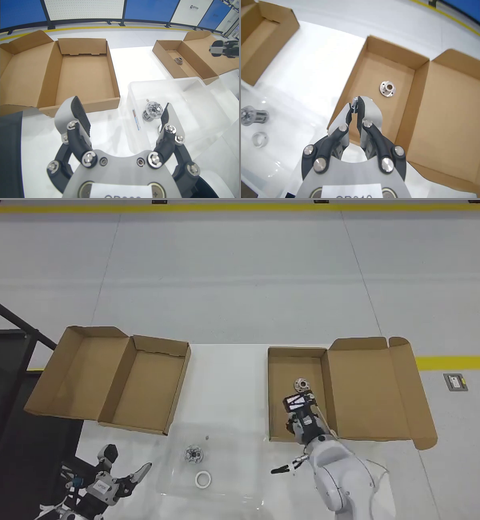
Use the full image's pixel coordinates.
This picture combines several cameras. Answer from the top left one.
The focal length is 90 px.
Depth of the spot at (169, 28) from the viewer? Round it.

It's roughly 1.87 m from the lens.

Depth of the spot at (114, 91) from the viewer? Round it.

It's roughly 0.33 m from the lens.

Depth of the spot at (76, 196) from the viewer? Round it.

It's roughly 0.05 m from the lens.

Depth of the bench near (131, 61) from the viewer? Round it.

It's roughly 0.45 m from the lens.

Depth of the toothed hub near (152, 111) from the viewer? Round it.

It's roughly 0.28 m from the lens.

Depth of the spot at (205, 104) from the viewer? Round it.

It's roughly 0.31 m from the lens.

